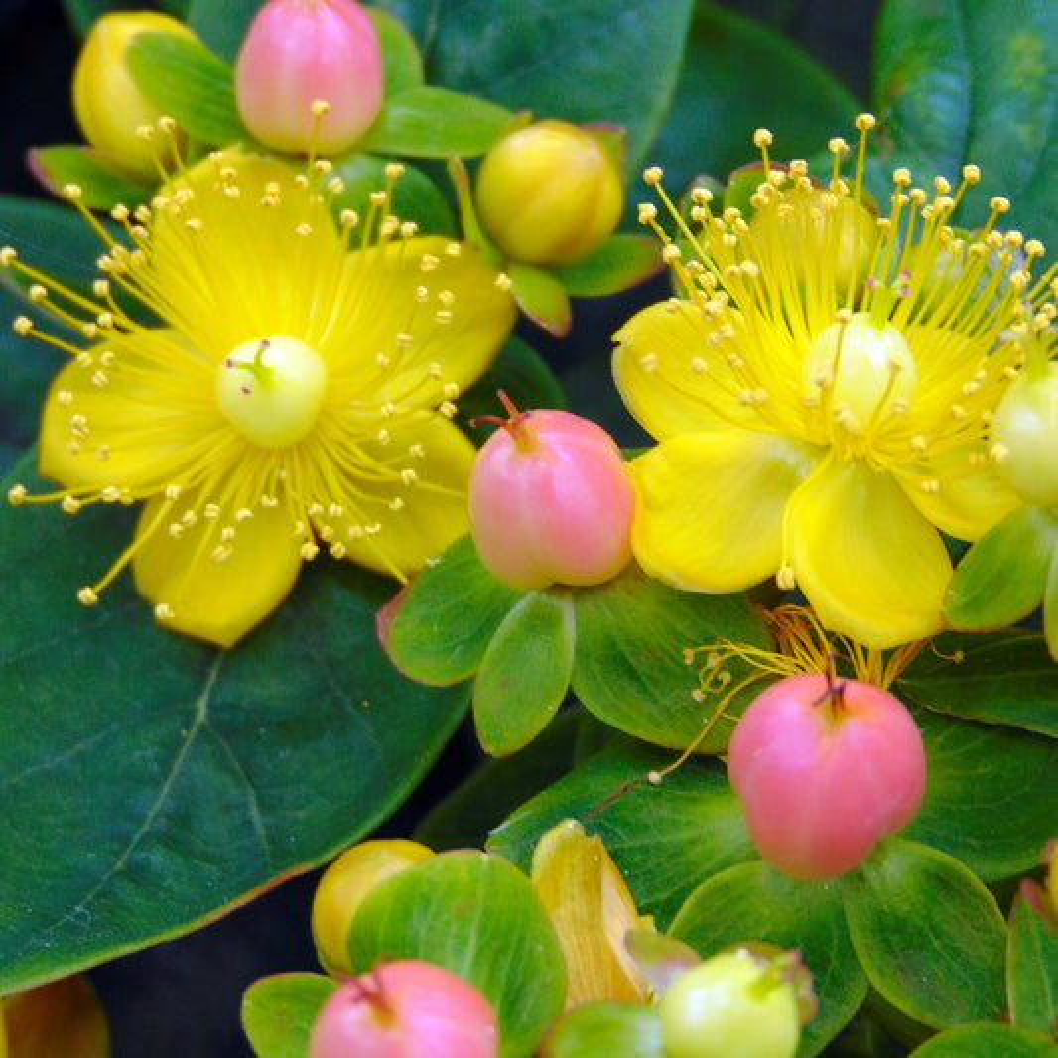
### For this image, determine the depth of the yellow flower at (x=824, y=394).
It's roughly 0.149 m from the lens.

### How far is the yellow petal at (x=715, y=507) located from the flower bud at (x=120, y=92)?
I'd say 0.054 m.

### Find the difference in distance from the camera, the flower bud at (x=120, y=92) versus the pink and green fruit at (x=824, y=773).
It's 0.041 m deeper.

### which one closer to camera, the glossy green leaf at (x=642, y=822) or pixel (x=931, y=124)?
The glossy green leaf at (x=642, y=822) is nearer the lens.

